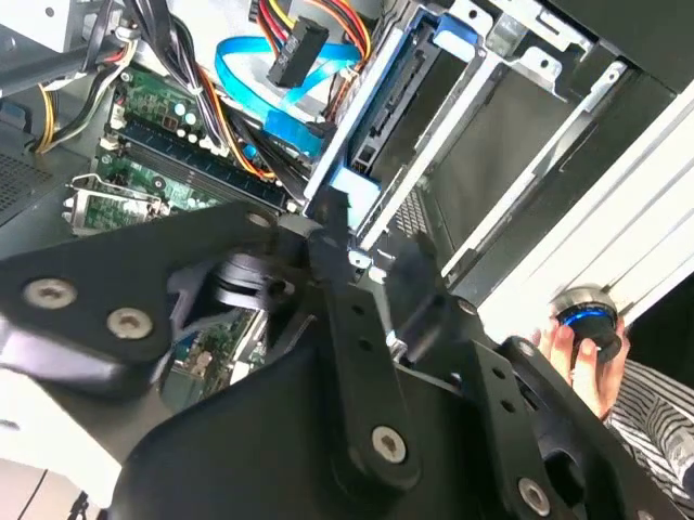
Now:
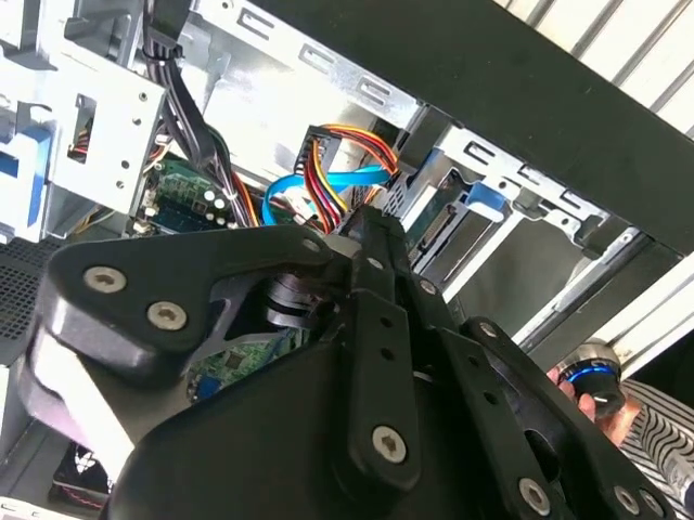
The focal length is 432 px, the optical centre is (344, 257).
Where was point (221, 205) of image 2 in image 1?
[193, 120]
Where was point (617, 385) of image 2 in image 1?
[614, 329]
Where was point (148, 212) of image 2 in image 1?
[114, 125]
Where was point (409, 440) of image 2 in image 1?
on the gripper
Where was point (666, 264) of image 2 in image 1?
[657, 106]
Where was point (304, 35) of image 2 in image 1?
out of view
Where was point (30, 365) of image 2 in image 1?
out of view
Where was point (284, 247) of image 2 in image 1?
on the gripper
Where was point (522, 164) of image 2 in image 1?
out of view
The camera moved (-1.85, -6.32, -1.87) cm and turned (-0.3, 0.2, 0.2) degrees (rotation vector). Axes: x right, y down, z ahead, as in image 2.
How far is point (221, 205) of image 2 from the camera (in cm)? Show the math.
In image 1: (193, 120)
Lens distortion: small
Without the rotation = (193, 120) rotated by (0.3, -0.2, -0.2) degrees = (191, 118)
Disparity in y = 118 - 205 = -87 px
Pixels from centre = 118 - 257 = -139 px
Depth = (focal length × move down - pixels from centre × move ahead) / disparity = (432 × (-6.32) - (-139) × (-1.87)) / (-87) = (-2730.24 - 259.93) / (-87) = -2990.17 / (-87) = 34.4 cm
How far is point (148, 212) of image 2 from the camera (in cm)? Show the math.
In image 1: (114, 125)
Lens distortion: small
Without the rotation = (114, 125) rotated by (0.3, -0.2, -0.2) degrees = (111, 123)
Disparity in y = 123 - 212 = -89 px
Pixels from centre = 123 - 257 = -134 px
Depth = (focal length × move down - pixels from centre × move ahead) / disparity = (432 × (-6.32) - (-134) × (-1.87)) / (-89) = (-2730.24 - 250.58) / (-89) = -2980.82 / (-89) = 33.5 cm
